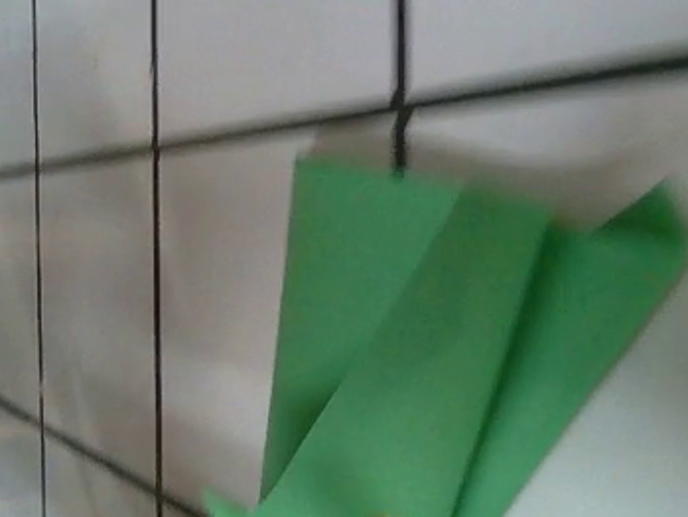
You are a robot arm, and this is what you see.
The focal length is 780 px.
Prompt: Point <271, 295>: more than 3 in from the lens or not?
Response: Yes

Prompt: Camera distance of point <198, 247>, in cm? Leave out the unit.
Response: 20.5

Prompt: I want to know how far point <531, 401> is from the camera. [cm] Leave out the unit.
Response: 12.2

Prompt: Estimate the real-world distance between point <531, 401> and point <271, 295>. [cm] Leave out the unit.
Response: 7.5

